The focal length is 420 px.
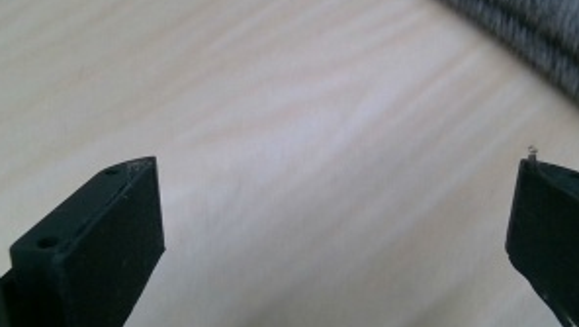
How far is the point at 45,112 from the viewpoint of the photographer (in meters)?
0.17

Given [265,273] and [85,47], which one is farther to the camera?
[85,47]

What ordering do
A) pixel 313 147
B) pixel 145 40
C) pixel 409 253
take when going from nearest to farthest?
pixel 409 253 < pixel 313 147 < pixel 145 40

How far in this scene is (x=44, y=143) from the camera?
6.46 inches

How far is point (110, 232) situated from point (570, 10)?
179 millimetres

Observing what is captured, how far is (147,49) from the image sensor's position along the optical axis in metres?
0.18

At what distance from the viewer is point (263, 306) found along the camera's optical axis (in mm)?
128

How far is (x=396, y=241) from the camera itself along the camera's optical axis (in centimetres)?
13.4

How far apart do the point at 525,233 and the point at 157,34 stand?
16.2 cm

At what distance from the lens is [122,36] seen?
187mm

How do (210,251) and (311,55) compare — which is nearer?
(210,251)

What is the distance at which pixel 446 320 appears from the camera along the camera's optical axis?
12.2 cm

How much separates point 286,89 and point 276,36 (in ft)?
0.09

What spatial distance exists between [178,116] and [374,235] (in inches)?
3.38

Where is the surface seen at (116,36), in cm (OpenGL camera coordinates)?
(-7.7, 5.7, -18.8)

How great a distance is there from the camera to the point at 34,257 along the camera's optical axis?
0.206 feet

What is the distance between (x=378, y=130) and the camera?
153 mm

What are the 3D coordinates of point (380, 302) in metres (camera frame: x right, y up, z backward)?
(0.027, -0.041, -0.126)

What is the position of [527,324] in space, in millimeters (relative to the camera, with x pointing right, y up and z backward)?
(68, -46, -119)

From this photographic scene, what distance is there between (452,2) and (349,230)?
0.11 metres

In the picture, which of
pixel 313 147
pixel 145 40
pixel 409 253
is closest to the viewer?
pixel 409 253

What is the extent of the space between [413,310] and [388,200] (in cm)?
3.5

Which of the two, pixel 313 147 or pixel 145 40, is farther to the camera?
pixel 145 40
